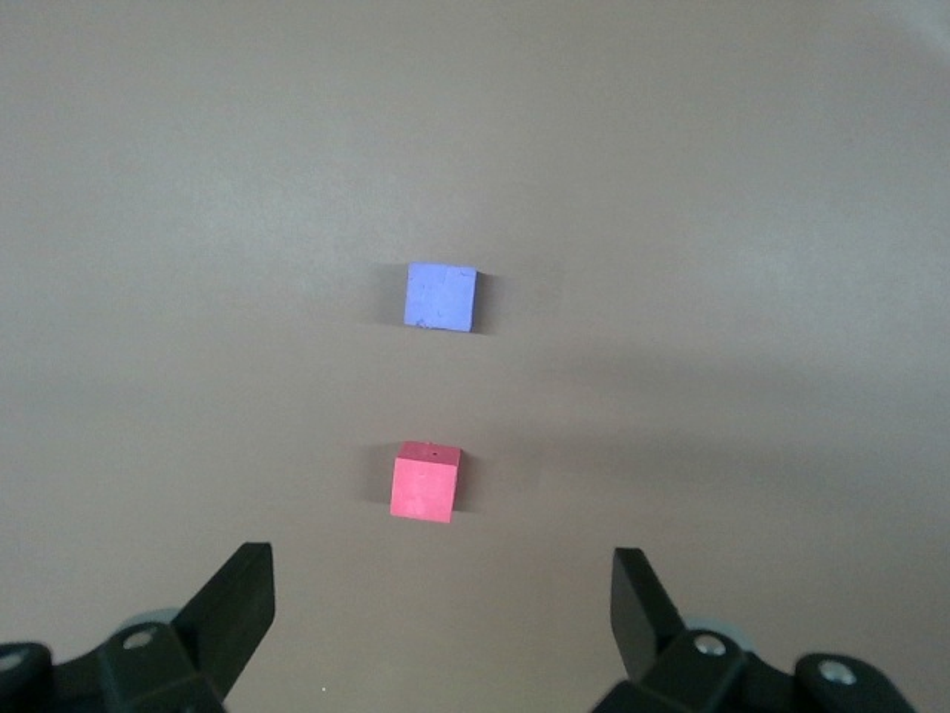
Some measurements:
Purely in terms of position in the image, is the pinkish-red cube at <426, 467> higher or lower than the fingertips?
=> higher
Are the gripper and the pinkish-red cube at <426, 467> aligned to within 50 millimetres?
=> no
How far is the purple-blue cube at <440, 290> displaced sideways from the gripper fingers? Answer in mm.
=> 27 millimetres left
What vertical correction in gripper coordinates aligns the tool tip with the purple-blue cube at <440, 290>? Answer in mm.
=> 96 millimetres up
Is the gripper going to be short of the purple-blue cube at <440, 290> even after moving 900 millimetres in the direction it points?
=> no
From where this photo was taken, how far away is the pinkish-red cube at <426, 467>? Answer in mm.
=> approximately 555 millimetres
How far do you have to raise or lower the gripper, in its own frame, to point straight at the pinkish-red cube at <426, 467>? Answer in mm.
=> 72 millimetres down
